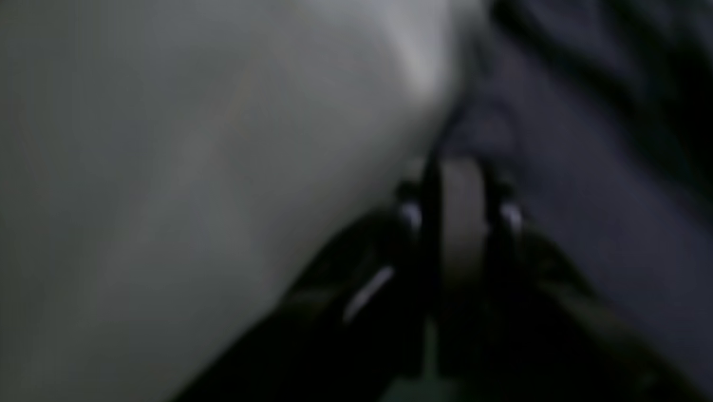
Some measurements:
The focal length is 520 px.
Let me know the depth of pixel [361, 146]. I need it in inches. About 10.0 in
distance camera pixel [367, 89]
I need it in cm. About 26.2 cm
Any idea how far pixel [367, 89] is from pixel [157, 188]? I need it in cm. About 10.6 cm
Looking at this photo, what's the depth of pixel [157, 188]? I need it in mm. About 243 mm
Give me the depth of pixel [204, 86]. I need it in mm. About 255 mm
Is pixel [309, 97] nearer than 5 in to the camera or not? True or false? False
